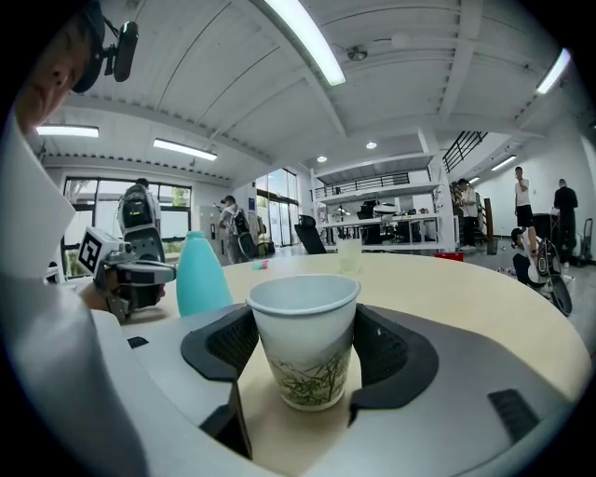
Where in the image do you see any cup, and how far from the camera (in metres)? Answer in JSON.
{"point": [305, 341], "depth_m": 0.06}
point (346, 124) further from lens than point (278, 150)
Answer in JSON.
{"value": false}
